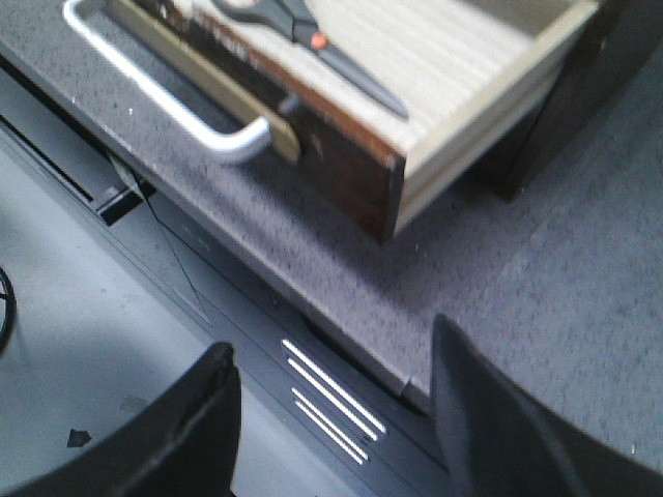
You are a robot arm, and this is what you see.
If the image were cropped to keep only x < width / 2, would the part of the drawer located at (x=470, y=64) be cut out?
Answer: yes
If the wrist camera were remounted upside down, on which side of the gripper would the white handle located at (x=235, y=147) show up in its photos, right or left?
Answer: right
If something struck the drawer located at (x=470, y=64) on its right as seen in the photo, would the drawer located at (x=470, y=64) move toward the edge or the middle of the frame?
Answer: the middle
